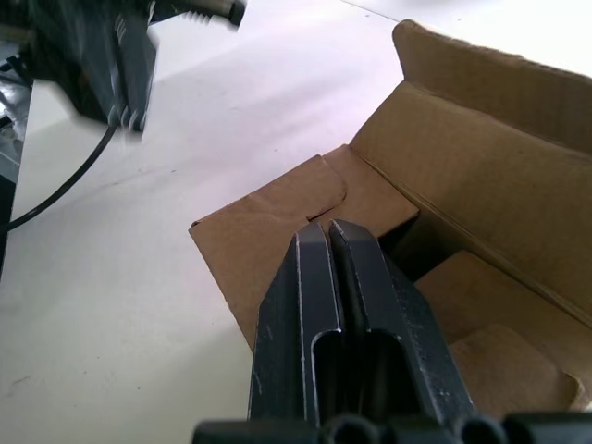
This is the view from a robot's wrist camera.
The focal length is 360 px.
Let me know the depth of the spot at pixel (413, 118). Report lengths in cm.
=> 10.9 cm.
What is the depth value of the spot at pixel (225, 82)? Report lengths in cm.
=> 32.5 cm.
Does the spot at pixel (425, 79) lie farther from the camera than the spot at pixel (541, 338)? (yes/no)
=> Yes.
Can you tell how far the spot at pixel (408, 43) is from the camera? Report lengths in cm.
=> 10.2 cm.
